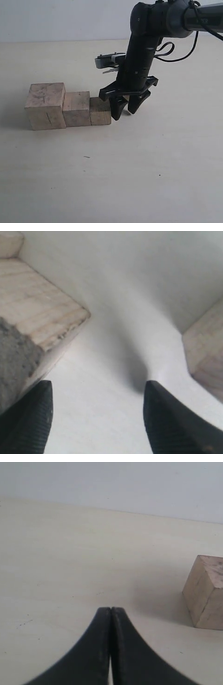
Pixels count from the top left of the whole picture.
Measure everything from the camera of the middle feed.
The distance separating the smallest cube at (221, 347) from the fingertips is 6.7 cm.
